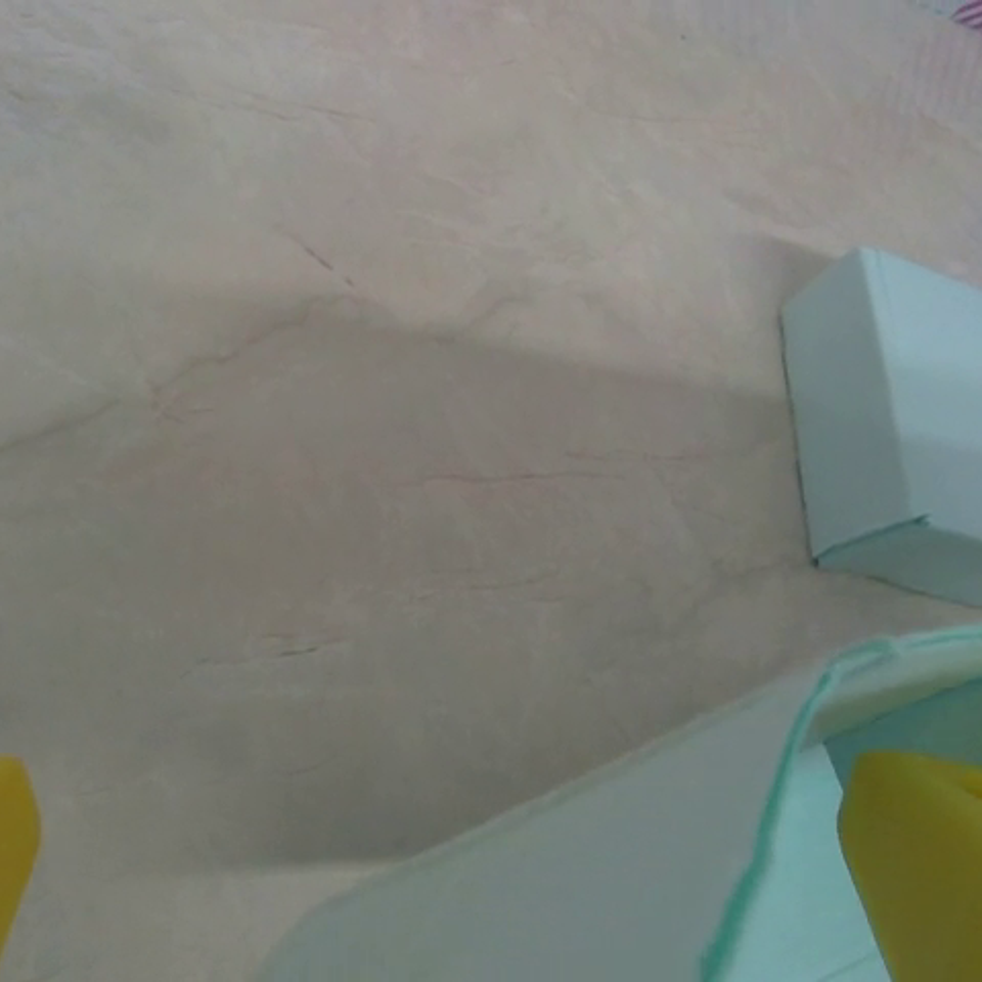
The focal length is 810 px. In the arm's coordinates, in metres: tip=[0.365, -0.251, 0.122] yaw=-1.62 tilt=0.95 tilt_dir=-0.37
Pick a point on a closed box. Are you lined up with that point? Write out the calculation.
Closed box: at (944, 420)
Spot straight below the gripper: (253, 826)
Gap right in the image ≈ 0.198 m
Gap up in the image ≈ 0.118 m
Image right, in the arm's axes = (cos(yaw), sin(yaw)) = (cos(-1.62), sin(-1.62)) = (-0.049, -0.999)
Image up, in the arm's axes = (-sin(yaw), cos(yaw)) = (0.999, -0.049)
Move = gap right * image right + gap up * image up = 0.198 * (-0.049, -0.999) + 0.118 * (0.999, -0.049) = (0.108, -0.204) m
Target = tip + move = (0.365, -0.251) + (0.108, -0.204) = (0.473, -0.455) m
Length of the move = sqrt(0.108^2 + (-0.204)^2) = 0.231 m
Lined up (within 0.02 m)? 0.231 >= 0.02, so no
